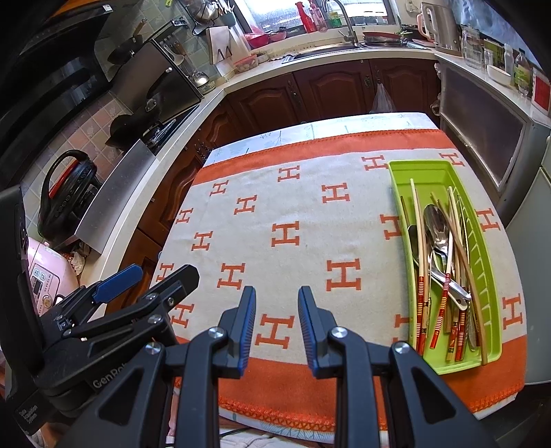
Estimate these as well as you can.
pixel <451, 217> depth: 22 cm.
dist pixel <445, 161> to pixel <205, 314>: 46 cm.
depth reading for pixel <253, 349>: 25 cm.
